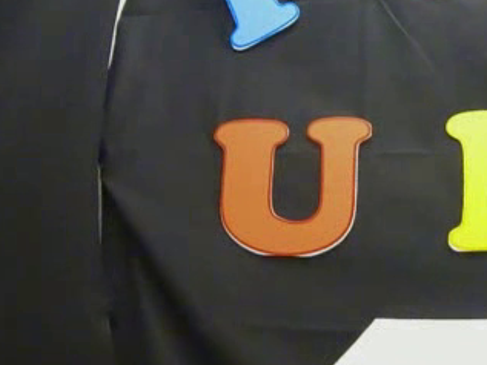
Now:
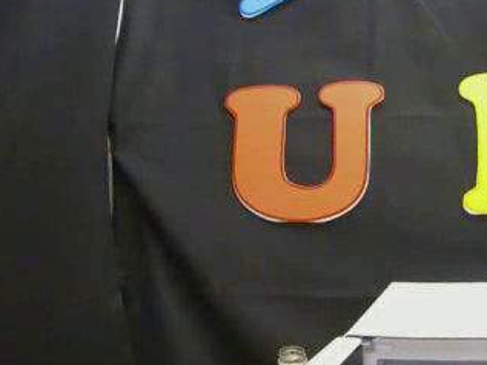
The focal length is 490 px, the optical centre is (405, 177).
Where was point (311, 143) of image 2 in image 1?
[298, 178]
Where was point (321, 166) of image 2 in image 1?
[309, 201]
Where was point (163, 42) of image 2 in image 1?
[155, 71]
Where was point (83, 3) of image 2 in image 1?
[77, 30]
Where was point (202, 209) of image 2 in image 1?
[189, 240]
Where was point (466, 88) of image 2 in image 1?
[453, 125]
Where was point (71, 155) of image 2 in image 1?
[62, 182]
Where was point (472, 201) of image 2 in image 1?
[457, 238]
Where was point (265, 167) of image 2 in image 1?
[252, 201]
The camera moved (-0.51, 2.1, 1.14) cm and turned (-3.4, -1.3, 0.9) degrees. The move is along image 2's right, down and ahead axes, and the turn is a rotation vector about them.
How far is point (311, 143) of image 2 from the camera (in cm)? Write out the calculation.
Match in image 1: (298, 178)
Lens distortion: small
Without the rotation = (298, 178) rotated by (3.4, 1.3, -0.9) degrees = (309, 151)
Parallax in y = 151 − 143 = 8 px, too small to triangulate
Depth ≈ 88.3 cm
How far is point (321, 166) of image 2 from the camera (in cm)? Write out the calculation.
Match in image 1: (309, 201)
Lens distortion: small
Without the rotation = (309, 201) rotated by (3.4, 1.3, -0.9) degrees = (321, 173)
Parallax in y = 173 − 166 = 7 px, too small to triangulate
Depth ≈ 88.0 cm
